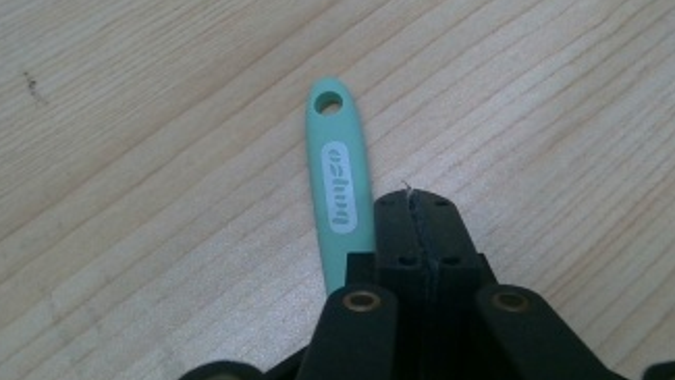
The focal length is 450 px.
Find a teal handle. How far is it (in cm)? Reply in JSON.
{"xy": [335, 131], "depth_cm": 12.0}
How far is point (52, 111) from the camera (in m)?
0.137
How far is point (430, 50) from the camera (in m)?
0.130
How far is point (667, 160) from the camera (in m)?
0.114
